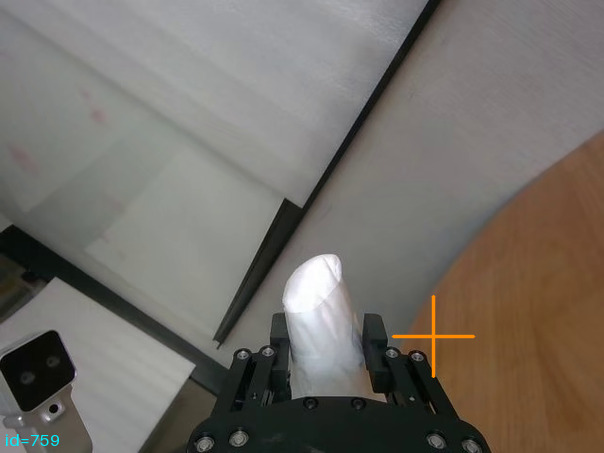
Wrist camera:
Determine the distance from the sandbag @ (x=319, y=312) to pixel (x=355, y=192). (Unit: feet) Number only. 1.8
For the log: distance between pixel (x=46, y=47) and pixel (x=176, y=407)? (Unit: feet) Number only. 7.1
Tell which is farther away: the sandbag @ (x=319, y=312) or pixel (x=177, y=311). pixel (x=177, y=311)
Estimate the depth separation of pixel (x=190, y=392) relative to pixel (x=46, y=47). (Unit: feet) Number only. 5.0
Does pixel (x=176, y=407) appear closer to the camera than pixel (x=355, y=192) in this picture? no
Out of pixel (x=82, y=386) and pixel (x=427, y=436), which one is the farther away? pixel (x=82, y=386)
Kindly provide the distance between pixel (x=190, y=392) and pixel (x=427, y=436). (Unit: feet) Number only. 8.3
